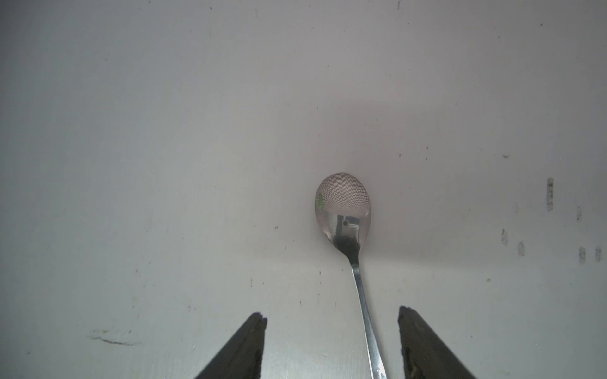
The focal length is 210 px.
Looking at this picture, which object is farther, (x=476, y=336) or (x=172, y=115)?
(x=172, y=115)

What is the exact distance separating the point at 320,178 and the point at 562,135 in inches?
7.44

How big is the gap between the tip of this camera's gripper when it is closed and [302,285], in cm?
6.2

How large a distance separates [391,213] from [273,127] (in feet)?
0.36

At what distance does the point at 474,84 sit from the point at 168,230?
0.856 feet

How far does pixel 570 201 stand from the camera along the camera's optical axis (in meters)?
0.16

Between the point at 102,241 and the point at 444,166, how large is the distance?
0.27m

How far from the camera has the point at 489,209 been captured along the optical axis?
15.8 cm

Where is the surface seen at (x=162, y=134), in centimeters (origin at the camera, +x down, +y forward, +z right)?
(-4.8, 16.9, -12.6)

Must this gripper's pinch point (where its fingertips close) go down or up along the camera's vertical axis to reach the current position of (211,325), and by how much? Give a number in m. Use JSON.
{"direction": "down", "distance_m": 0.036}

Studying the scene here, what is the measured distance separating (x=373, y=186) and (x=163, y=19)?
0.22 metres

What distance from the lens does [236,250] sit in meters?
0.16

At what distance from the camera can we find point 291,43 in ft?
0.57

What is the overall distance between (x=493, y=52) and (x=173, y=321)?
315 millimetres

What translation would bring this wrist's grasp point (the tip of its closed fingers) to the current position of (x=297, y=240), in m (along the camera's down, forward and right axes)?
(-0.021, 0.063, -0.017)

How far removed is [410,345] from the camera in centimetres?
8.1

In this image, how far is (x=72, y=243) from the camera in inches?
6.36

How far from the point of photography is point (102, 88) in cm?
17.4

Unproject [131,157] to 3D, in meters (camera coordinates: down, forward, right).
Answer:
(-0.030, 0.167, -0.149)

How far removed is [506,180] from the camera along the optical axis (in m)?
0.16

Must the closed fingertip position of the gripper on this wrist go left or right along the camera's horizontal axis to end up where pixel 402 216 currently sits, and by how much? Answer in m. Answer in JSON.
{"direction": "right", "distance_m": 0.061}

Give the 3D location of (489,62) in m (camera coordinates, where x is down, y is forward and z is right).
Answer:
(-0.103, 0.170, 0.135)

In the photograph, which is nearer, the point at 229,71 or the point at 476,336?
the point at 476,336

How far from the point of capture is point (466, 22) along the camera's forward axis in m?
0.17
